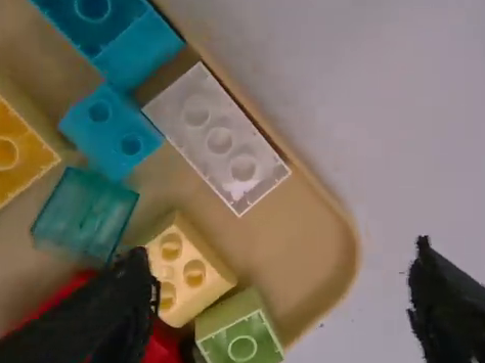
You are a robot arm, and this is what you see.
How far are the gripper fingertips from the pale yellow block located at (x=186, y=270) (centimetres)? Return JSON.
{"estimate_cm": 9.5}
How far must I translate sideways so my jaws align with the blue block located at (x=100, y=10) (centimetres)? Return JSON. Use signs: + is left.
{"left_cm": 6.8}
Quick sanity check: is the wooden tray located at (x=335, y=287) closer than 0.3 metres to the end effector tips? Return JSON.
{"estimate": true}
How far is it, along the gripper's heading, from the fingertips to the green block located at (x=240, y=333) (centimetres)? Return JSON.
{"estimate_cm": 5.2}
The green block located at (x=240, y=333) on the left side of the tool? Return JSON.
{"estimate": true}
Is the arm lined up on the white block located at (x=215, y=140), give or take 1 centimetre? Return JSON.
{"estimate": false}
